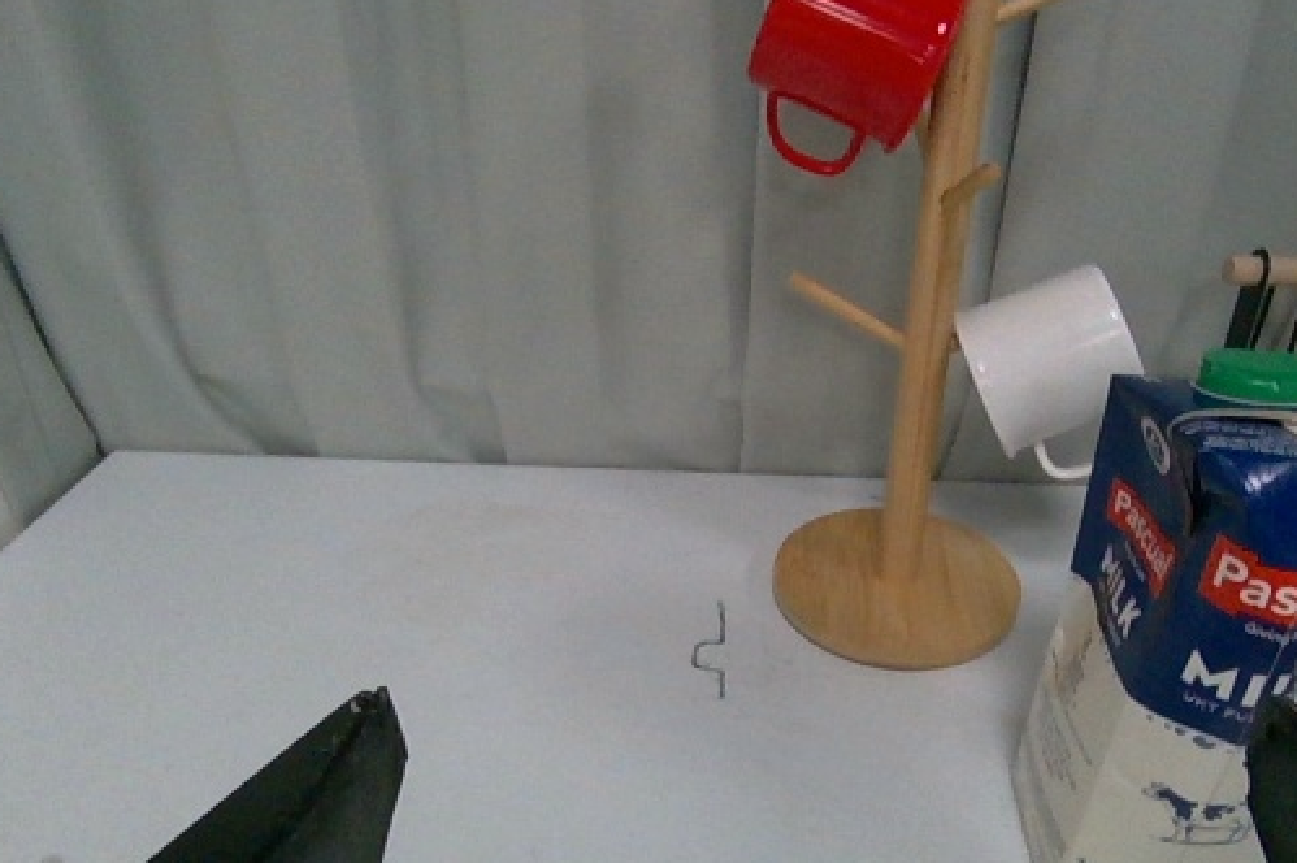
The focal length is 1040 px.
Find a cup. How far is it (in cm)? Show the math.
Pixel: (861, 14)
Edge pixels: (763, 23), (931, 86)
Size in pixels = sqrt((931 - 763)^2 + (86 - 23)^2) = 179 px
Actual size ≈ 6.5 cm
Distance = focal length * actual size / size in pixels = 1040 * 6.5 / 179 = 37.8 cm
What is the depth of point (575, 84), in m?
0.490
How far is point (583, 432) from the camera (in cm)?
62.0
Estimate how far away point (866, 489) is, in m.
0.624
